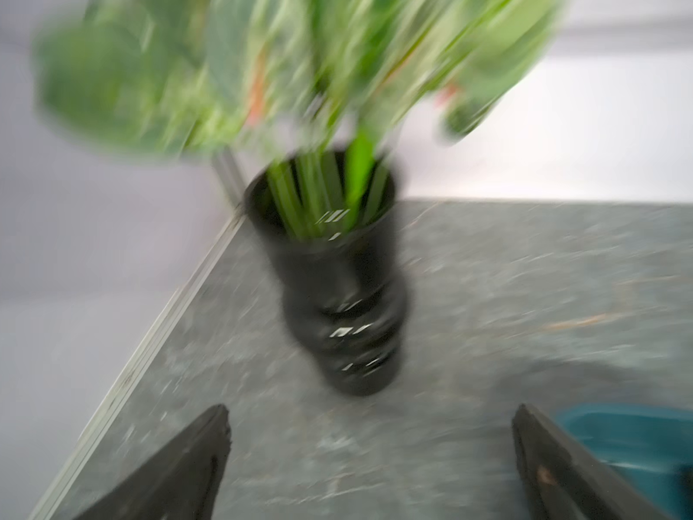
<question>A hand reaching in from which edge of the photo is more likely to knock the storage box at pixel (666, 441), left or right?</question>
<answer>right</answer>
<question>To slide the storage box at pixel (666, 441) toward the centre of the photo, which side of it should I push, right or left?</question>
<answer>right</answer>
